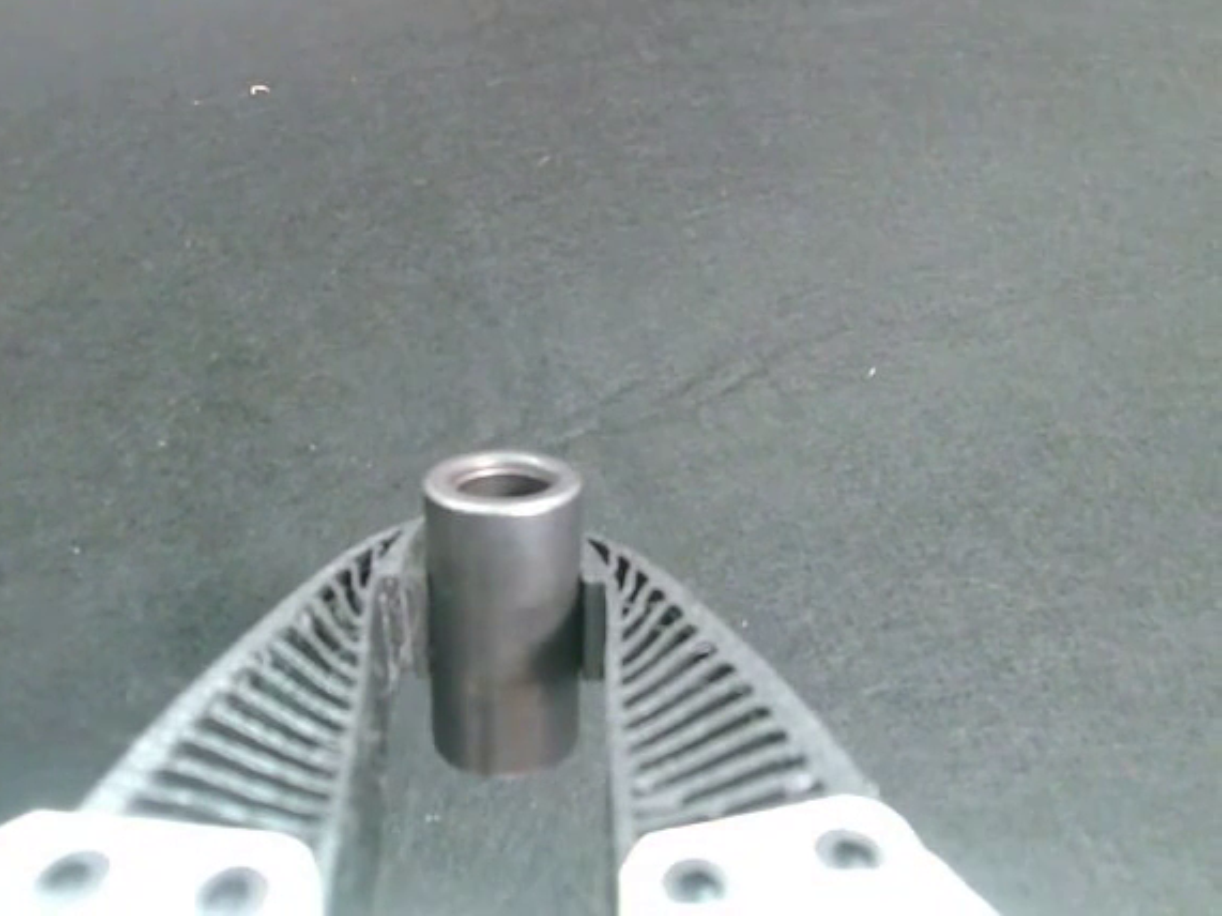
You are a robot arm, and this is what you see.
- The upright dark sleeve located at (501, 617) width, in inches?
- approximately 0.7 in
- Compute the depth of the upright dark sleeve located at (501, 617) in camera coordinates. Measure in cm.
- approximately 11.6 cm
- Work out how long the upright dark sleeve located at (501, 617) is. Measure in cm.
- approximately 4.0 cm
